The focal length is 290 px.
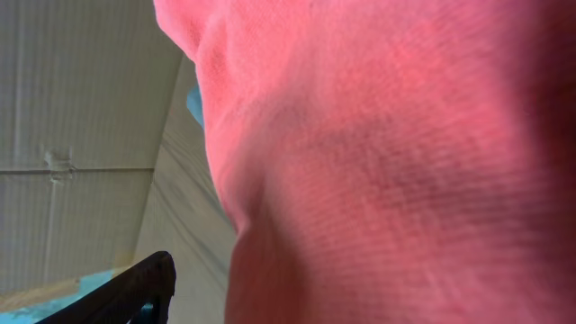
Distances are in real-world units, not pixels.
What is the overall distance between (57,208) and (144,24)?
28.6cm

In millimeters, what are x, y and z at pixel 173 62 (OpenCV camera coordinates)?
(-168, -144, 418)

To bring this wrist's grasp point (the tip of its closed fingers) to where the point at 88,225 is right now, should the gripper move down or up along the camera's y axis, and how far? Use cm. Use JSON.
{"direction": "down", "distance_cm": 6.6}

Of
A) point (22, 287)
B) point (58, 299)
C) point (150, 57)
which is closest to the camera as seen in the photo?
point (150, 57)

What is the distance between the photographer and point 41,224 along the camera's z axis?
410 mm

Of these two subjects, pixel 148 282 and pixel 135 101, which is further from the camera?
pixel 135 101

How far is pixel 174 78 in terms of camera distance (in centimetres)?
43.0

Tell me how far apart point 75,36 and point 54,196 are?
22.1 cm

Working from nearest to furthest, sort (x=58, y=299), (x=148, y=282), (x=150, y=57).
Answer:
(x=148, y=282), (x=150, y=57), (x=58, y=299)

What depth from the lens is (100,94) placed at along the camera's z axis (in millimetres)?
377

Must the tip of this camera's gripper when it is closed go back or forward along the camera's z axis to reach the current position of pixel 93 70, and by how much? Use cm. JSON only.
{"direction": "forward", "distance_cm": 26.3}

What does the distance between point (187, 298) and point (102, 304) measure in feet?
1.260

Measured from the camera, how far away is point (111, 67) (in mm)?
371

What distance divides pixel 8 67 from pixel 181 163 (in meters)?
0.207

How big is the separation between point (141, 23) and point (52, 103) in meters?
0.145

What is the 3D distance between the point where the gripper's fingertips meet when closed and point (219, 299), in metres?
0.293

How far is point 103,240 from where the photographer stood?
489 mm

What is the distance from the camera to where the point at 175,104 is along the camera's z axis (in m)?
0.428

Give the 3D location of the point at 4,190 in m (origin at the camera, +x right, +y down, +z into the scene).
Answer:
(-0.355, 0.035, 0.360)

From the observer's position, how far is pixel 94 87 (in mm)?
369

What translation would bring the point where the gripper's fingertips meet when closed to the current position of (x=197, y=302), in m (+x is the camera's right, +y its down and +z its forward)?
(-0.120, 0.149, 0.283)

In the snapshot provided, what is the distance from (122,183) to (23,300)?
23.1 cm

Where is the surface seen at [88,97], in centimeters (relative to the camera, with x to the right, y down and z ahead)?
(-25.8, -8.3, 37.1)

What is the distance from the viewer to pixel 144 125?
1.434 ft

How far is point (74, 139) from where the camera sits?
38.4 cm

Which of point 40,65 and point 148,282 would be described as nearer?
point 148,282

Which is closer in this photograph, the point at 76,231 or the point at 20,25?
the point at 20,25
